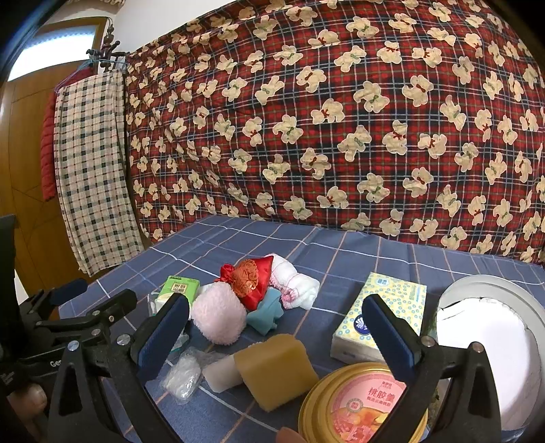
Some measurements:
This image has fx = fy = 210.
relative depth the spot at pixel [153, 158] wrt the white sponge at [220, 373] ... 55.2 cm
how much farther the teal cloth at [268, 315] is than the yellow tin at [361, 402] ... 14.1 cm
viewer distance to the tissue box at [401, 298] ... 21.8 cm
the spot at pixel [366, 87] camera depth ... 32.8 cm
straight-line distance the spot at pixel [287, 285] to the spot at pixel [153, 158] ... 78.7 cm
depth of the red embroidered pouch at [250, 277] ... 29.4 cm
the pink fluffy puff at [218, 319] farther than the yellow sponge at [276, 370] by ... 7.8 cm
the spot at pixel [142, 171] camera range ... 77.5 cm
